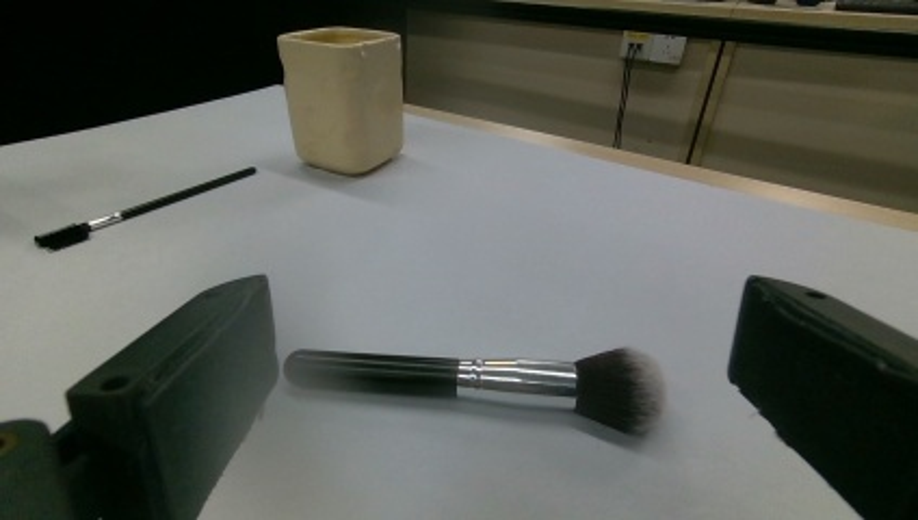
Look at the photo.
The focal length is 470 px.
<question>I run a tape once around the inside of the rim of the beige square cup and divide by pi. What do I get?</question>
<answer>82 mm.</answer>
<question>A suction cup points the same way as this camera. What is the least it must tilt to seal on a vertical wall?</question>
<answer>33°.</answer>
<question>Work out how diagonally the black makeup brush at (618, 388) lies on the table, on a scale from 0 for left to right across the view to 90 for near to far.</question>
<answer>9°.</answer>
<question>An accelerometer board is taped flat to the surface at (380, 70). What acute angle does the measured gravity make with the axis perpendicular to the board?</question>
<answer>89°.</answer>
